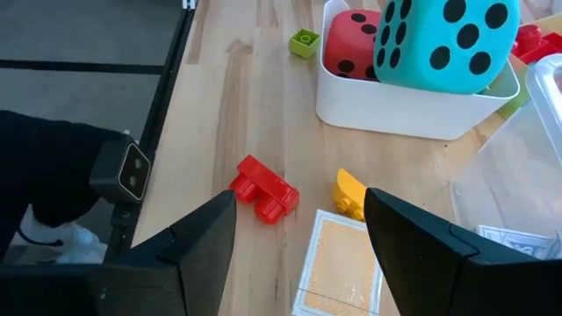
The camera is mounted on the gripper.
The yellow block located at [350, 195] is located 6.4 inches from the end effector's fingertips.
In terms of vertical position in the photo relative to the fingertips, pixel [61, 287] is further down.
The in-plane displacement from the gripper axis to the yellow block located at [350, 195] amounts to 2.1 inches right and 2.7 inches down.
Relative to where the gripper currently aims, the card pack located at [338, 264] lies 1.5 inches right and 4.5 inches down.
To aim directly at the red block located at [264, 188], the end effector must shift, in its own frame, down.
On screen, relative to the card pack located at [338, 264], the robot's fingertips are higher.
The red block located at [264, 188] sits 6.0 inches from the gripper's fingertips.
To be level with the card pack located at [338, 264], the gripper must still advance 3.9 inches.
